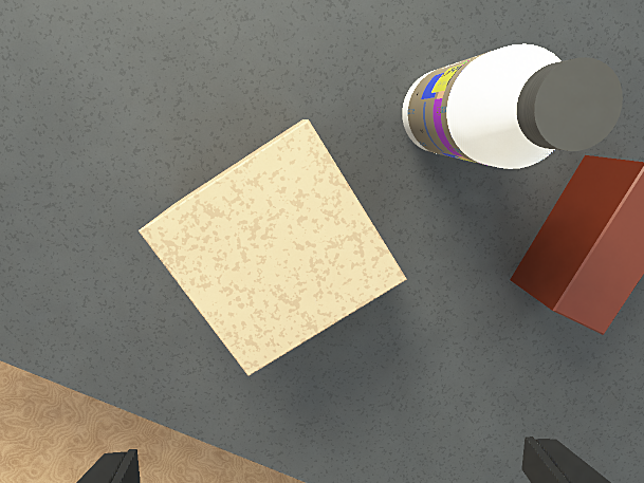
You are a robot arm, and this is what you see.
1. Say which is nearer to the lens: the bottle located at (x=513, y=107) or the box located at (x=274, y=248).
The bottle
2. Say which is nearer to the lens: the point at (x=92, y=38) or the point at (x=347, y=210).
The point at (x=347, y=210)
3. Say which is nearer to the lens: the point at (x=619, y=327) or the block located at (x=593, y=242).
The block located at (x=593, y=242)
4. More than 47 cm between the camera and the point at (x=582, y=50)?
No
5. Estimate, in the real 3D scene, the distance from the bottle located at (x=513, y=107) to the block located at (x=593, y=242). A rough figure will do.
13 cm
